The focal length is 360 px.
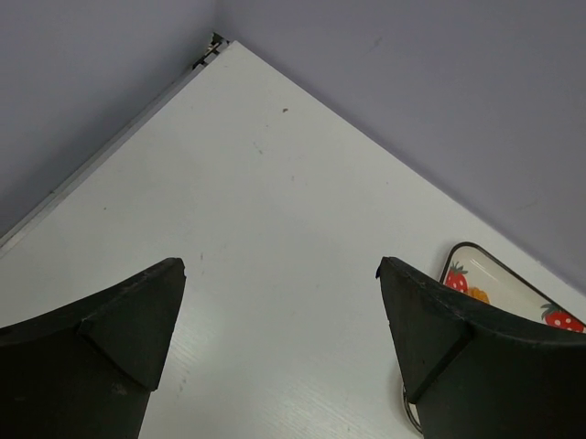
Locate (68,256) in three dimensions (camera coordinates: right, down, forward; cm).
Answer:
(-22.3, 3.1, 34.8)

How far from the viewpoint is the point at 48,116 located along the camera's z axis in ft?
1.083

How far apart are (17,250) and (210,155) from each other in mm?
218

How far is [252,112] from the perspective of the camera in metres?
0.478

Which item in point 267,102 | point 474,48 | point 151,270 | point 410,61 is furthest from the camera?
point 267,102

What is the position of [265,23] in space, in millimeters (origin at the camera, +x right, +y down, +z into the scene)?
(-39, -263, 465)

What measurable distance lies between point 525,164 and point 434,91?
14.8 cm

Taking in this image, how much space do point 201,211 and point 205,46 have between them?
27.6cm

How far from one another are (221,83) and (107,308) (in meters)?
0.443

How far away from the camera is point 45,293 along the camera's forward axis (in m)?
0.331

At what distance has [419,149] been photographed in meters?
0.507

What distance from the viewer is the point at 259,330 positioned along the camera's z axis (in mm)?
383

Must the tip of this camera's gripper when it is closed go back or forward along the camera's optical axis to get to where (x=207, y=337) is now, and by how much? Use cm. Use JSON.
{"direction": "forward", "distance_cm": 21.4}

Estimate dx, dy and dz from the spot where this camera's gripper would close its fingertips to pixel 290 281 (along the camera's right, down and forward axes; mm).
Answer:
(0, 49, 265)

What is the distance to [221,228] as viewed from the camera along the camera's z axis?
16.09 inches

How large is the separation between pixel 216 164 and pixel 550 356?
16.37 inches

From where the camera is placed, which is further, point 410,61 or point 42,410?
point 410,61

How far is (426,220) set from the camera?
509 millimetres

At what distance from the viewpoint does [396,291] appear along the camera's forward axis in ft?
0.423

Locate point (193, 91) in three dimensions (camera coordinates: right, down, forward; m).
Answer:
(-0.132, -0.173, 0.460)

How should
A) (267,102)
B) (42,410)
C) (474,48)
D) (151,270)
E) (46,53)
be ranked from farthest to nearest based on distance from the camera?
(267,102), (474,48), (46,53), (151,270), (42,410)

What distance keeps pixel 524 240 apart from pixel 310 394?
1.333ft

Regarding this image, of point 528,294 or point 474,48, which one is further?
point 528,294

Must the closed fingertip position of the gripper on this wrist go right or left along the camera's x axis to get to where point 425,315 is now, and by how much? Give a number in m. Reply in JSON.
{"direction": "right", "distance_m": 0.043}

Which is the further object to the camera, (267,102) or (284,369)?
(267,102)

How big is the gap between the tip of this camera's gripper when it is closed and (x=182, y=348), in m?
0.253

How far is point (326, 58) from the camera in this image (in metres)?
0.462
